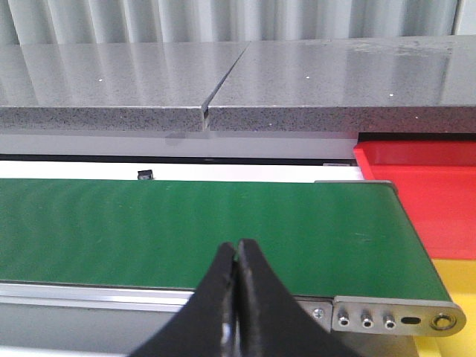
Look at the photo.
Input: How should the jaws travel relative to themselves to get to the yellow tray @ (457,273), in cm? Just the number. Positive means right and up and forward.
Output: (19.0, -12.7, 17.5)
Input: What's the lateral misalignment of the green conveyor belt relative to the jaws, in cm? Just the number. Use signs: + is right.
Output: 8.0
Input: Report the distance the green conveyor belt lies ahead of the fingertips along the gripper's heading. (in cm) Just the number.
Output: 15.8
